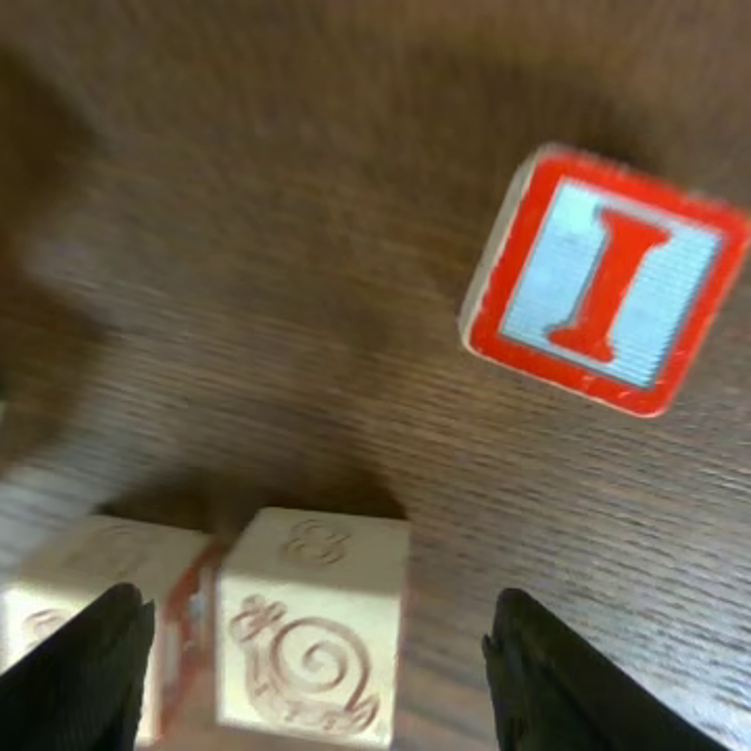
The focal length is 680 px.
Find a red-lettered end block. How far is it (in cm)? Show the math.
Pixel: (616, 253)
Edges: (565, 386), (644, 175)
Size in the image = √((644 − 565)² + (386 − 175)²) = 225 px
Physical size ≈ 3.0 cm
Distance = focal length × physical size ÷ size in the image = 680 × 3.0 ÷ 225 = 9.1 cm
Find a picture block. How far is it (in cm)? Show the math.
Pixel: (309, 608)
Edges: (221, 618), (399, 634)
Size in the image = √((399 − 221)² + (634 − 618)²) = 179 px
Physical size ≈ 2.9 cm
Distance = focal length × physical size ÷ size in the image = 680 × 2.9 ÷ 179 = 11.0 cm
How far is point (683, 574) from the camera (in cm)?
12.7
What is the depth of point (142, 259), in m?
0.136
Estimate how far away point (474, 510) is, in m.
0.132
